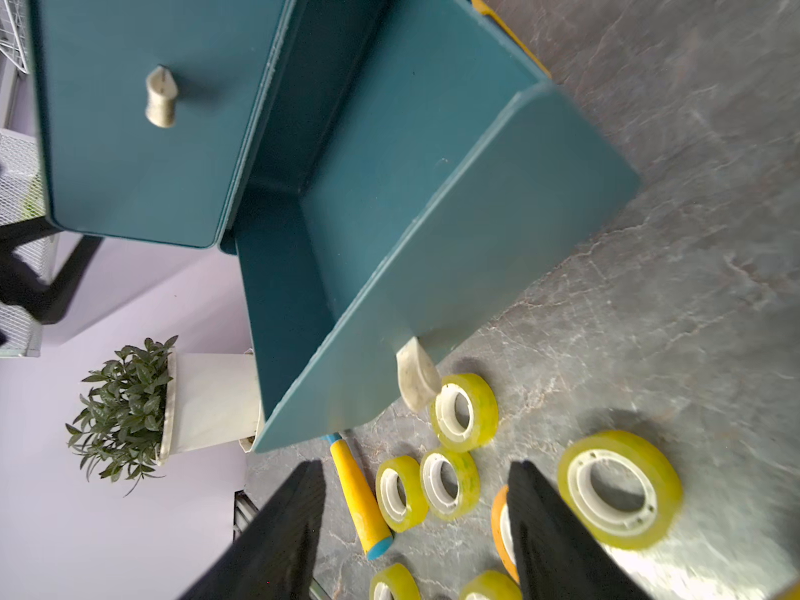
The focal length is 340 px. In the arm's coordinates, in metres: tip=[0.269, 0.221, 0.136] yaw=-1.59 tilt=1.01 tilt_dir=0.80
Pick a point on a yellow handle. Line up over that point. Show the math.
Yellow handle: at (374, 534)
Spot straight below the gripper: (596, 424)
Gap right in the picture ≈ -0.181 m
Gap up in the picture ≈ -0.110 m
Picture right, in the arm's axes = (cos(yaw), sin(yaw)) = (cos(-1.59), sin(-1.59)) = (-0.019, -1.000)
Picture up, in the arm's axes = (-sin(yaw), cos(yaw)) = (1.000, -0.019)
Move = gap right · picture right + gap up · picture up = -0.181 · (-0.019, -1.000) + (-0.110) · (1.000, -0.019) = (-0.107, 0.183) m
Goal = tip + move = (0.269, 0.221) + (-0.107, 0.183) = (0.162, 0.404) m
Distance to move = √((-0.107)² + 0.183²) = 0.212 m
Lined up to begin with (within 0.02 m)? 0.212 ≥ 0.02, so no
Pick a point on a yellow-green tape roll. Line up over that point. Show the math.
Yellow-green tape roll: at (461, 438)
Spot straight below the gripper: (596, 424)
Gap right in the picture ≈ -0.080 m
Gap up in the picture ≈ -0.020 m
Picture right, in the arm's axes = (cos(yaw), sin(yaw)) = (cos(-1.59), sin(-1.59)) = (-0.019, -1.000)
Picture up, in the arm's axes = (-sin(yaw), cos(yaw)) = (1.000, -0.019)
Move = gap right · picture right + gap up · picture up = -0.080 · (-0.019, -1.000) + (-0.020) · (1.000, -0.019) = (-0.018, 0.080) m
Goal = tip + move = (0.269, 0.221) + (-0.018, 0.080) = (0.251, 0.301) m
Distance to move = √((-0.018)² + 0.080²) = 0.082 m
Lined up to begin with (within 0.02 m)? 0.082 ≥ 0.02, so no
